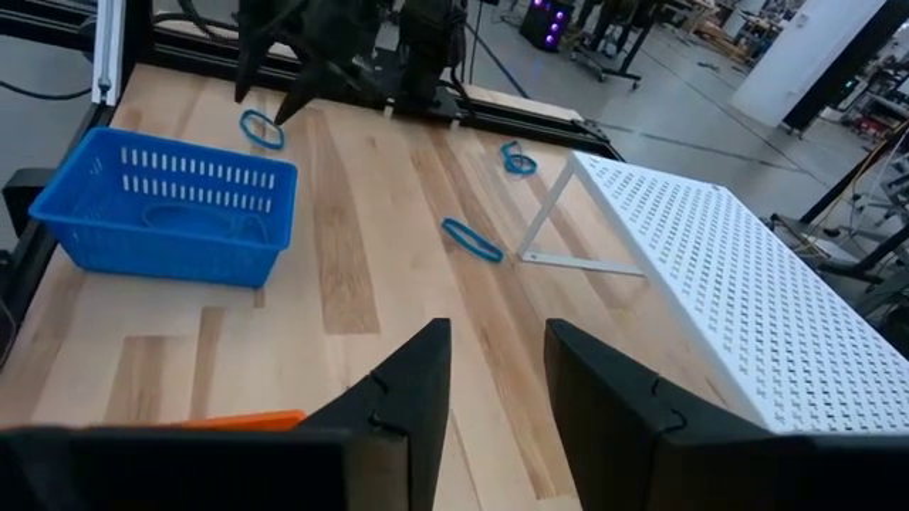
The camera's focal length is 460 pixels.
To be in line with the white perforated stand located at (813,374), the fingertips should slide 227 millimeters to the right.
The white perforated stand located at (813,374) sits 305 millimeters from the camera.
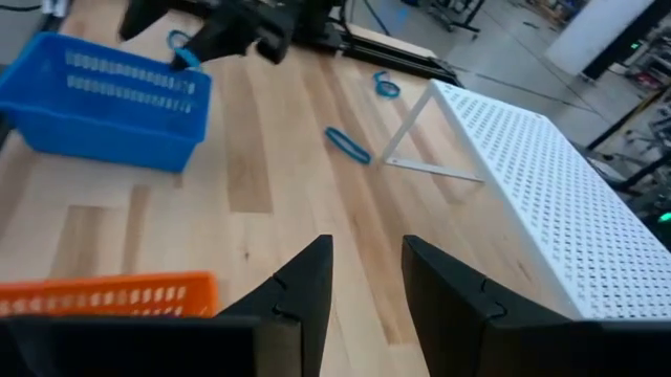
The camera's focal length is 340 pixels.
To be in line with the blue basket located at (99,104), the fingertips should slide 264 millimeters to the left.
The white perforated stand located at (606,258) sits 299 millimeters from the camera.
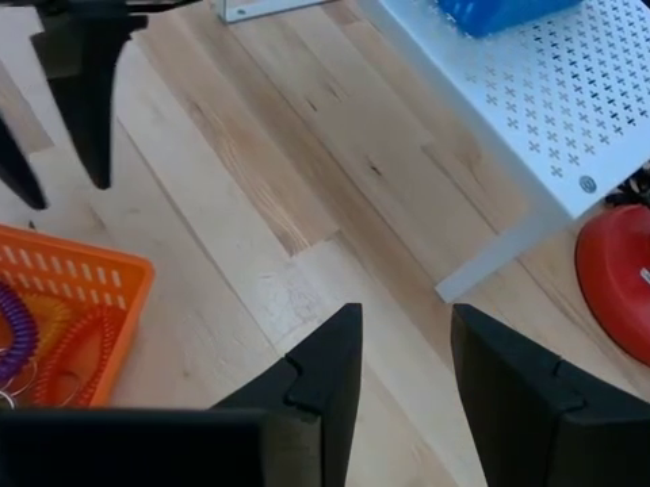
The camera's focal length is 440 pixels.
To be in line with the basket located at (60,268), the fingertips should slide 166 millimeters to the left.
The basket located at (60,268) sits 222 millimeters from the camera.
